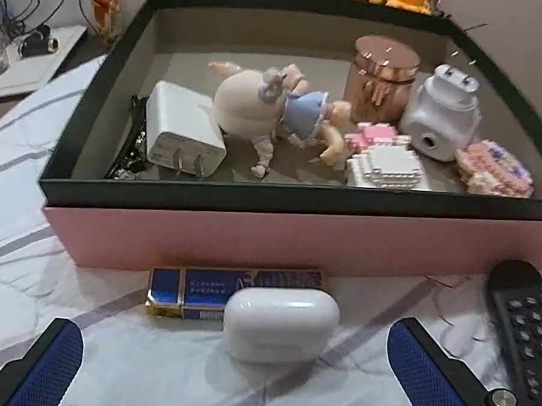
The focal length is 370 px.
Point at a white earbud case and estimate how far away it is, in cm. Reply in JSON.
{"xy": [279, 324], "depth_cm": 12.6}
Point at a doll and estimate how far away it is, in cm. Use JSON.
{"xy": [270, 109], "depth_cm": 19.3}
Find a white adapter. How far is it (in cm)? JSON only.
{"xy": [440, 114], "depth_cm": 19.9}
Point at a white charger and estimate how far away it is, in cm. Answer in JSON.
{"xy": [183, 132], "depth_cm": 18.5}
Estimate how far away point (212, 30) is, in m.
0.300
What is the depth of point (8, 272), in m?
0.169
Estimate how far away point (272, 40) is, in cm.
30.6
